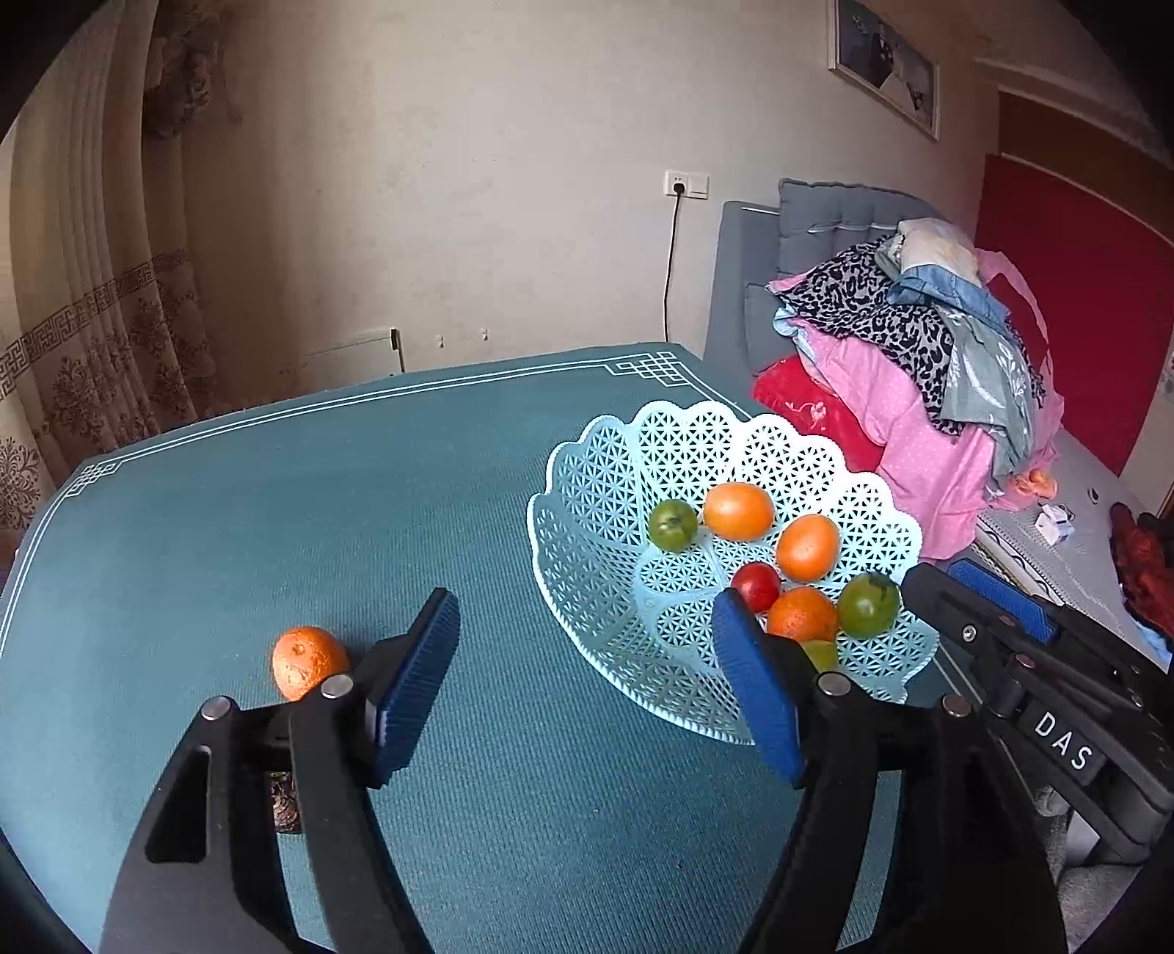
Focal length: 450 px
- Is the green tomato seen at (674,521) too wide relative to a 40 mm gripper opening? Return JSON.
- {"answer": false}
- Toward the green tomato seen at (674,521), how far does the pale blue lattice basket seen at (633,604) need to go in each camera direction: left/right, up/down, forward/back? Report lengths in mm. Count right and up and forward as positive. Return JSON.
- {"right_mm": 23, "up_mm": 42, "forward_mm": 12}
